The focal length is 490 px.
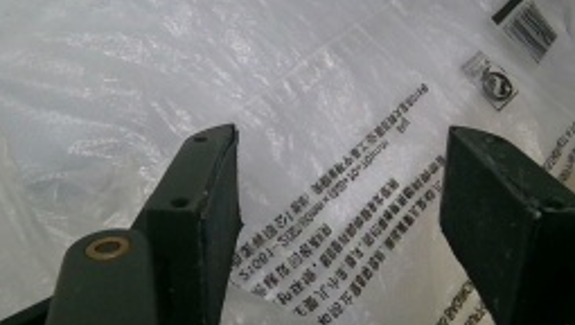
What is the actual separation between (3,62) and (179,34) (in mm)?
46

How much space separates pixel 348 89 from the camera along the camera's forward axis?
0.518ft

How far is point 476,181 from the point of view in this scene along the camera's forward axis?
8.9 centimetres

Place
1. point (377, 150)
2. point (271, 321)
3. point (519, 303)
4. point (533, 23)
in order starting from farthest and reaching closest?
1. point (533, 23)
2. point (377, 150)
3. point (271, 321)
4. point (519, 303)

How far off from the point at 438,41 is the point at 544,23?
0.06m

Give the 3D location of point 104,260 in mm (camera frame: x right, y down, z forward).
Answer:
(-24, 13, 65)

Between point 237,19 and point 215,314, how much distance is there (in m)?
0.10

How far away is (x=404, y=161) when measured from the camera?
15.5 cm

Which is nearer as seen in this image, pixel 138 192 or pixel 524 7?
pixel 138 192

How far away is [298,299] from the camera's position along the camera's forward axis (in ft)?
0.42

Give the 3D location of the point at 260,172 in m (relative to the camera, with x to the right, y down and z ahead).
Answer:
(-0.007, 0.003, 0.136)

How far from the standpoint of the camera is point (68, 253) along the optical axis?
67mm

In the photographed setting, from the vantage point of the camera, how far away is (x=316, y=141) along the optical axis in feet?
0.48

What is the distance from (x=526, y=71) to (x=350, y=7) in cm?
7.9

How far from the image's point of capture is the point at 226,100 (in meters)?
0.14

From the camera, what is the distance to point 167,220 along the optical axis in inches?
2.85

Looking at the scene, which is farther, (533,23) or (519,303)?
(533,23)
